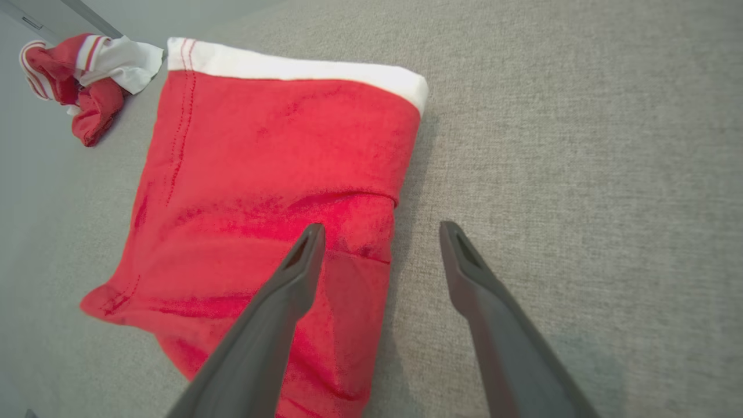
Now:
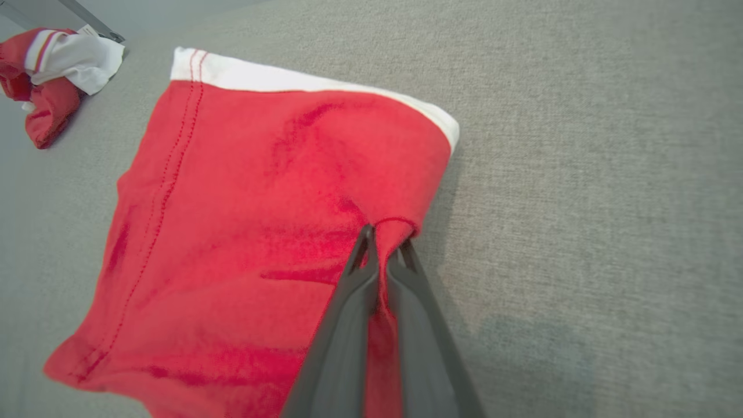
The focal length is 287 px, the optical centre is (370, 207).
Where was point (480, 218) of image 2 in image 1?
[548, 145]
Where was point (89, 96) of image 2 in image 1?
[133, 95]
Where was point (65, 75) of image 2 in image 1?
[110, 76]
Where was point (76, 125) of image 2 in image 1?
[122, 121]
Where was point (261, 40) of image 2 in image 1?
[301, 24]
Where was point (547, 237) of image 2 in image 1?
[618, 153]
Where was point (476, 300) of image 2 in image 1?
[554, 218]
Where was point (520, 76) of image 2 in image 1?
[568, 20]
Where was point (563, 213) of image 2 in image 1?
[631, 131]
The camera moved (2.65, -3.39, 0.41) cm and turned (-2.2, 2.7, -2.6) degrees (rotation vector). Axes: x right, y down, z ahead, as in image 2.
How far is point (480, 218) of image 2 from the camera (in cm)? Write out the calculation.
Match in image 1: (548, 145)
Lens distortion: small
Without the rotation = (548, 145) rotated by (2.2, -2.7, 2.6) degrees = (534, 143)
Shift in y = 143 - 218 = -75 px
Pixels from centre = 143 - 207 = -64 px
Depth = (focal length * move down - pixels from centre * move ahead) / shift = (287 * (-3.39) - (-64) * 0.41) / (-75) = (-972.93 - (-26.24)) / (-75) = -946.69 / (-75) = 12.6 cm
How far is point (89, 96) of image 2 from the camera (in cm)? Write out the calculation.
Match in image 1: (133, 95)
Lens distortion: too large to triangulate
Depth by eye ≈ 32.1 cm
